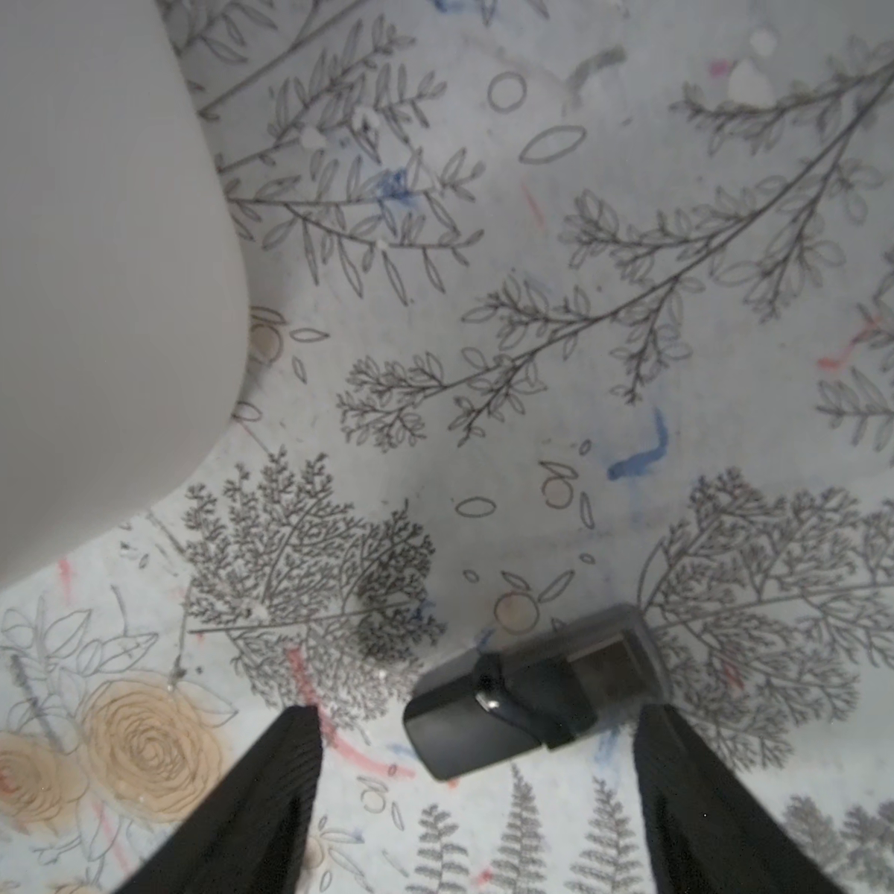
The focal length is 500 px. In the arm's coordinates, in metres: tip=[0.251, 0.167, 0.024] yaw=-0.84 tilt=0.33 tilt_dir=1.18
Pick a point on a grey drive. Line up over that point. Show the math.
Grey drive: at (530, 685)
Where the gripper would land: (484, 714)
Error right in the image ≈ 0.009 m
Error up in the image ≈ 0.007 m
Image right, in the arm's axes = (cos(yaw), sin(yaw)) = (cos(-0.84), sin(-0.84)) = (0.667, -0.745)
Image up, in the arm's axes = (-sin(yaw), cos(yaw)) = (0.745, 0.667)
Move = error right × image right + error up × image up = 0.009 × (0.667, -0.745) + 0.007 × (0.745, 0.667) = (0.011, -0.002) m
New position = tip + move = (0.251, 0.167) + (0.011, -0.002) = (0.262, 0.165) m
Length of the move = √(0.011² + (-0.002)²) = 0.011 m
Already lined up (within 0.02 m)? 0.011 < 0.02, so yes
